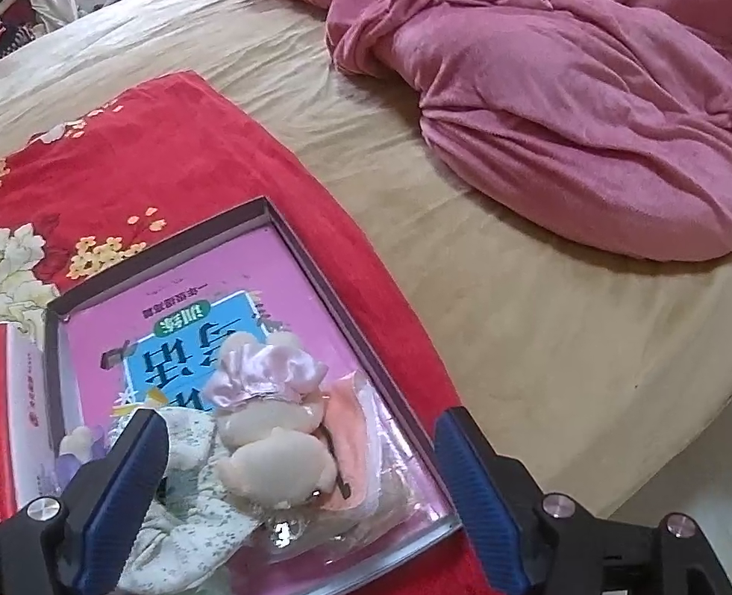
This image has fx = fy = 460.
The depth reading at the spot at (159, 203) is 45 cm.
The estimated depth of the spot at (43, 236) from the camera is 44 cm.
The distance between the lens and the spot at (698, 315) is 32 cm.
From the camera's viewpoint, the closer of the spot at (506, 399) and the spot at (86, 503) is the spot at (86, 503).
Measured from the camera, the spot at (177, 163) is 49 cm away.
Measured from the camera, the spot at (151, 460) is 10 cm away.
